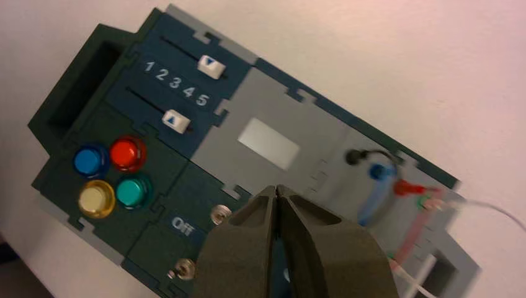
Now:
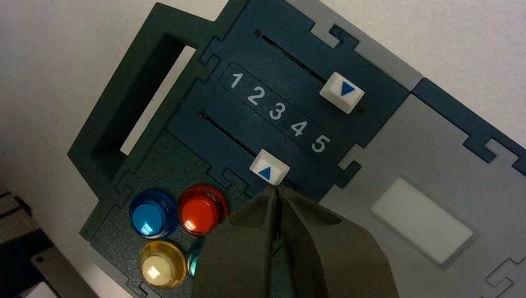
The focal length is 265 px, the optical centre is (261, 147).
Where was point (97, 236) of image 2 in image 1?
[46, 186]
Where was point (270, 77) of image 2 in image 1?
[170, 62]
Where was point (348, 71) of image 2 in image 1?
[216, 56]
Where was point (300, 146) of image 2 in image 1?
[190, 103]
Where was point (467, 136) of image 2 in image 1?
[287, 88]
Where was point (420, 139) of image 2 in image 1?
[261, 92]
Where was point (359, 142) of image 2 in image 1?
[225, 97]
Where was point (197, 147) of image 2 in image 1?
[124, 110]
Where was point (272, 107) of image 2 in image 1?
[172, 80]
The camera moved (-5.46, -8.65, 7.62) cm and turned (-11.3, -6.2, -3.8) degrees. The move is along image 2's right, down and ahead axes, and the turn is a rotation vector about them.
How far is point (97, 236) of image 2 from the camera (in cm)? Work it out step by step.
Match in image 1: (46, 186)
Lens distortion: small
Without the rotation = (46, 186) rotated by (11.3, 6.2, 3.8) degrees = (90, 120)
Shift in y = 120 - 236 = -116 px
Pixels from centre = 120 - 147 = -27 px
Depth = (focal length · move down - pixels from centre · move ahead) / shift = (265 · (-8.65) - (-27) · 7.62) / (-116) = (-2292.25 - (-205.74)) / (-116) = -2086.51 / (-116) = 18.0 cm
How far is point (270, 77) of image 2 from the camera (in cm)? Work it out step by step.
Match in image 1: (170, 62)
Lens distortion: small
Without the rotation = (170, 62) rotated by (11.3, 6.2, 3.8) degrees = (202, -2)
Shift in y = -2 - 77 = -79 px
Pixels from centre = -2 - 147 = -149 px
Depth = (focal length · move down - pixels from centre · move ahead) / shift = (265 · (-8.65) - (-149) · 7.62) / (-79) = (-2292.25 - (-1135.38)) / (-79) = -1156.87 / (-79) = 14.6 cm
